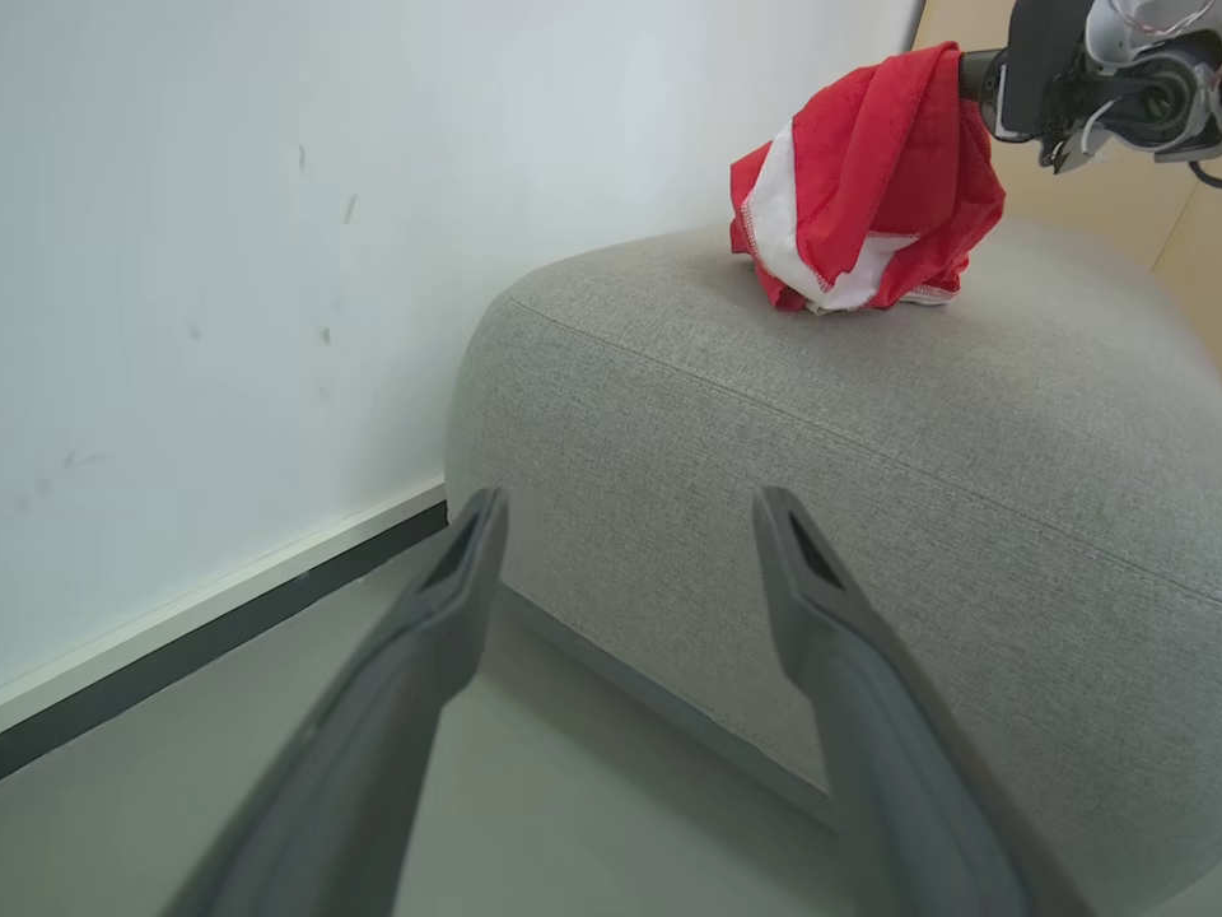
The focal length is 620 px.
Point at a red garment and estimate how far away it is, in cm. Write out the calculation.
Location: (867, 191)
Opposite edges: (832, 84), (890, 305)
Span in pixels = √((890 − 832)² + (305 − 84)²) = 228 px
True span ≈ 12.7 cm
Depth = focal length × true span ÷ span in pixels = 620 × 12.7 ÷ 228 = 34.5 cm
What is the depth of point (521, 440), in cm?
42.0
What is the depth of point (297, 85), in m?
0.384
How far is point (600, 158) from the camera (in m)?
0.651
